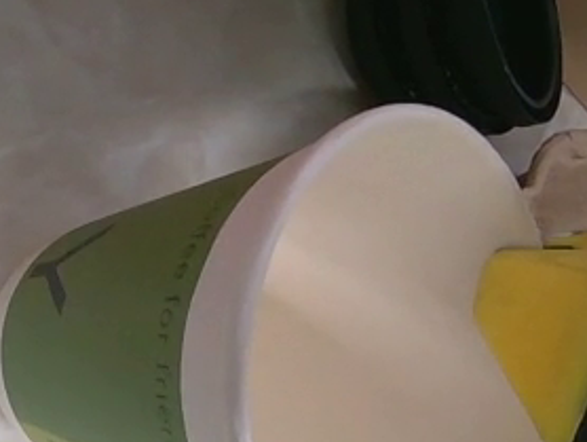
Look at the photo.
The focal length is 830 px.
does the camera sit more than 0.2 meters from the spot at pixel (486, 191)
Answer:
no
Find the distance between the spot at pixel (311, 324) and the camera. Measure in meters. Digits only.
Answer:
0.182
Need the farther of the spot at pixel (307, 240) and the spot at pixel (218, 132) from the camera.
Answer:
spot at pixel (218, 132)
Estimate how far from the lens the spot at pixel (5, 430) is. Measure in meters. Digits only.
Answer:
0.208
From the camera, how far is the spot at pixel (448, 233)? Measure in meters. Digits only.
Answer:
0.166
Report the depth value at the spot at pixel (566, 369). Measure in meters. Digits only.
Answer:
0.145
